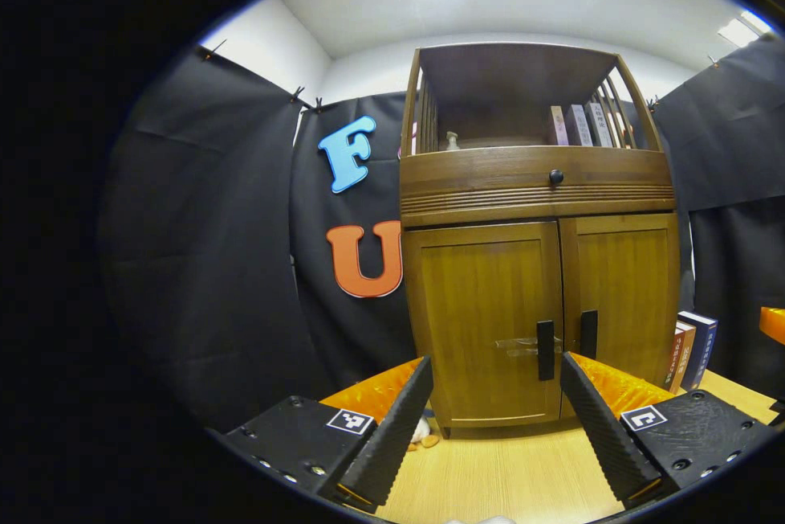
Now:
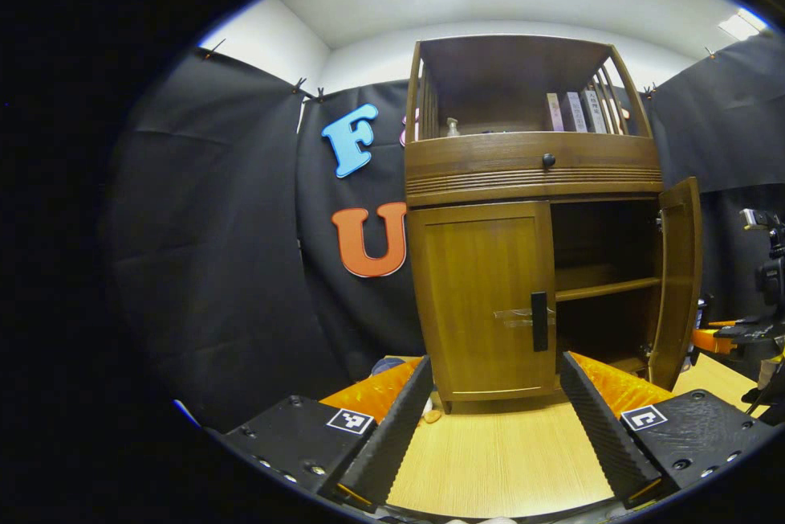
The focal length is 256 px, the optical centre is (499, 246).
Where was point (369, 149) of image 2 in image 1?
[366, 164]
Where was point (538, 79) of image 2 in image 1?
[542, 90]
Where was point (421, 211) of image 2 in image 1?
[418, 232]
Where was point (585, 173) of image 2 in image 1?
[594, 190]
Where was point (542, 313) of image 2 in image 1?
[549, 343]
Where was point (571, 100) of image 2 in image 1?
[576, 113]
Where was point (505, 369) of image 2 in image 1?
[507, 398]
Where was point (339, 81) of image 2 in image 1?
[339, 92]
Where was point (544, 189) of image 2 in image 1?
[551, 208]
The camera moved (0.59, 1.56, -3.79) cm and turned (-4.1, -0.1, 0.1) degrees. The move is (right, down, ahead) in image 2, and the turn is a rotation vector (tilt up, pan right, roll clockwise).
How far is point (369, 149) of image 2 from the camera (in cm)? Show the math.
In image 1: (366, 164)
Lens distortion: too large to triangulate
Depth by eye ≈ 84.6 cm
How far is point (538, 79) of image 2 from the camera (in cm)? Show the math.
In image 1: (542, 90)
Lens distortion: too large to triangulate
Depth by eye ≈ 66.6 cm
